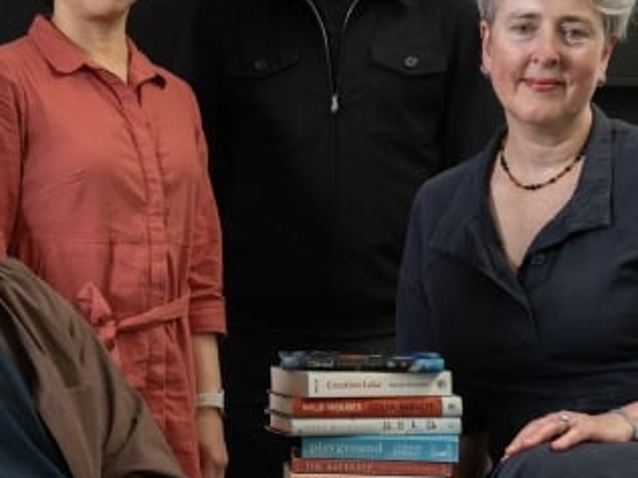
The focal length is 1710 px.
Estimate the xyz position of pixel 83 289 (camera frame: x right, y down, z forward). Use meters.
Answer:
(-0.41, 0.09, 2.97)

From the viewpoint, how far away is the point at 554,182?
279 centimetres

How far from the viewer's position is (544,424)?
2.48 metres

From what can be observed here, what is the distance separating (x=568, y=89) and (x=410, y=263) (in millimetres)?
398

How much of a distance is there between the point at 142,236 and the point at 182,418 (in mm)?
337

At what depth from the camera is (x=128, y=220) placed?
9.89ft

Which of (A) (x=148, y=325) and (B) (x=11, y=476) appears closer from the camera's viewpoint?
(B) (x=11, y=476)

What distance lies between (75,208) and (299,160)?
2.78 feet

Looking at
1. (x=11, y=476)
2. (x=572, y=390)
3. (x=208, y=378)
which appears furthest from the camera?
(x=208, y=378)

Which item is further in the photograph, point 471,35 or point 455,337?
point 471,35

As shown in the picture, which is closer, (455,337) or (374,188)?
(455,337)

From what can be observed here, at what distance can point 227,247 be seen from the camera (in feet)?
12.6

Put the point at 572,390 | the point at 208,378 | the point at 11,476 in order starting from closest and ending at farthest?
1. the point at 11,476
2. the point at 572,390
3. the point at 208,378

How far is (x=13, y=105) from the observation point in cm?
299

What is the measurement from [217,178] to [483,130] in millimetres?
621

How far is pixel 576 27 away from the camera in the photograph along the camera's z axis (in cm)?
275

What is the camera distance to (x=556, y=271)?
2.72m

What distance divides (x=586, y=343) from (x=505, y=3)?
557mm

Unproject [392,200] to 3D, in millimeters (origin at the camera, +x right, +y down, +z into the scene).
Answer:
(158, -83, 3732)

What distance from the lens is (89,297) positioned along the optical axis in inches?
117

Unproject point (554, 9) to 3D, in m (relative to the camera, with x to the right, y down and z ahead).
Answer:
(0.37, -0.36, 2.74)

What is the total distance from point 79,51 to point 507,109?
777 millimetres

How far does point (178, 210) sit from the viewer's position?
3.11 meters
